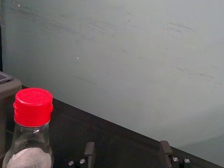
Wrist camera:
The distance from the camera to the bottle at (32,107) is 13 cm.
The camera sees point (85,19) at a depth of 67 cm.
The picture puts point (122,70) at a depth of 69 cm.
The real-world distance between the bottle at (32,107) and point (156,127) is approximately 68 cm.
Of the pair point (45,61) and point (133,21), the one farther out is point (45,61).
